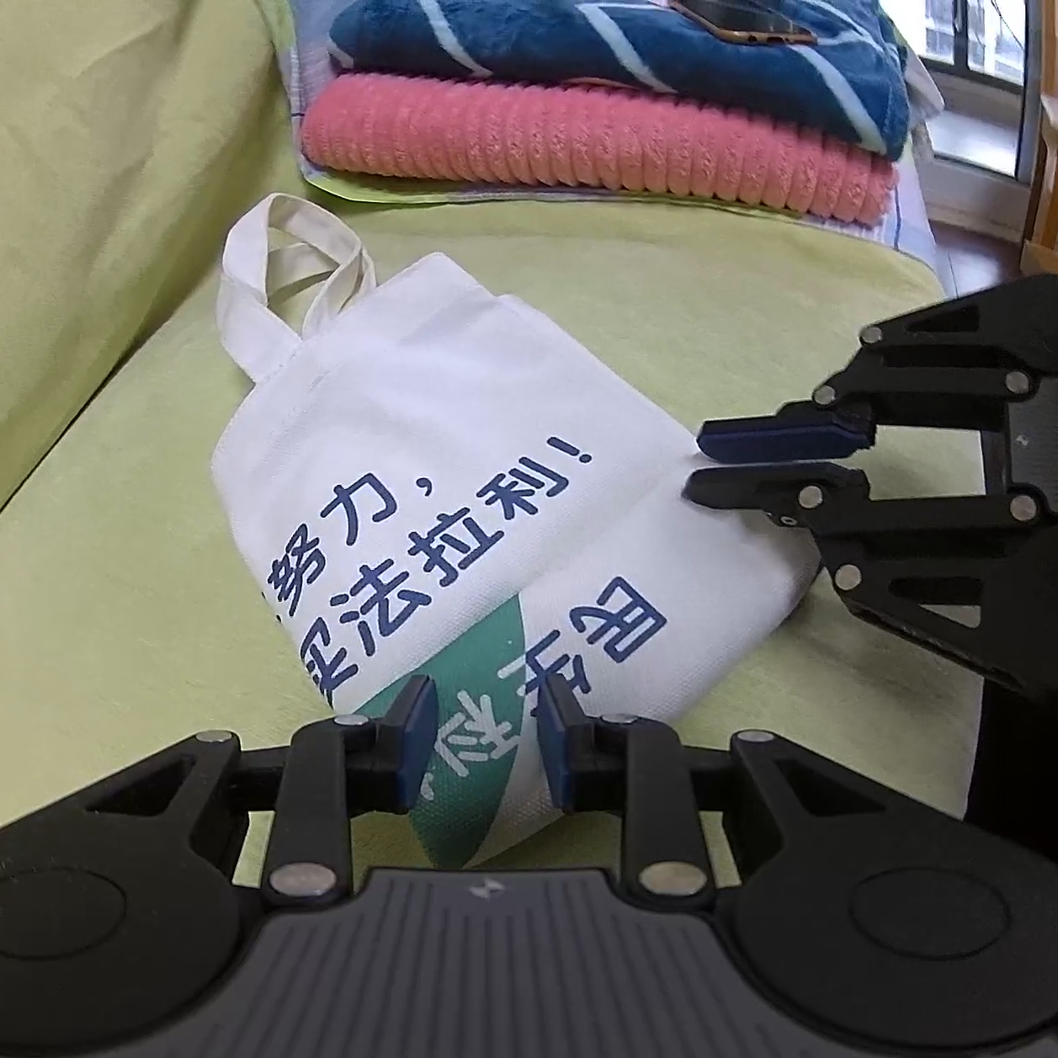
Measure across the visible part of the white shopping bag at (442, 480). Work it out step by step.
True span: about 14.4 cm
Edges: (277, 614), (594, 358)
Apparent span = sqrt((594 - 277)^2 + (614 - 358)^2) = 407 px
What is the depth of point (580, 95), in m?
0.37
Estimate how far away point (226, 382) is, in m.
0.35
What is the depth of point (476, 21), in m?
0.36
